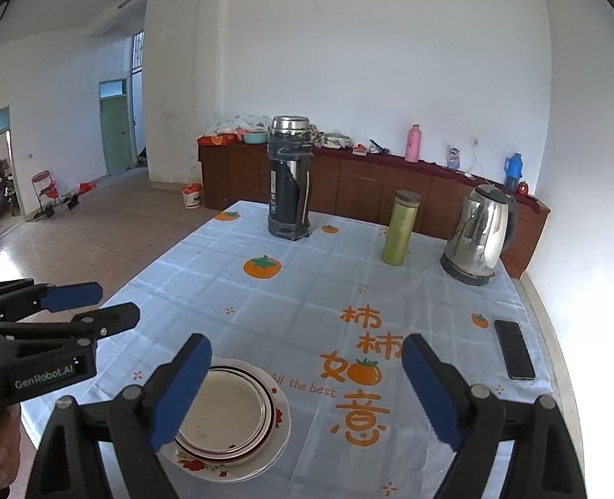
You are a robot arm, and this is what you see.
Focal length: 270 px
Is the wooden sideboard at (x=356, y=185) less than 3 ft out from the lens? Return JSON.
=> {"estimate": false}
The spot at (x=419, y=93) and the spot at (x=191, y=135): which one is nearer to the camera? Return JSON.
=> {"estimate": "spot at (x=419, y=93)"}
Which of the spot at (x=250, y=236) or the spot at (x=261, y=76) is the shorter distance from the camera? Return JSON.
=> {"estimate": "spot at (x=250, y=236)"}
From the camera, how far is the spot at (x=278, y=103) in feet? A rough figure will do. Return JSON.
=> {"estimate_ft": 9}
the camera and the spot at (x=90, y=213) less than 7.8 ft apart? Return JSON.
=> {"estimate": false}
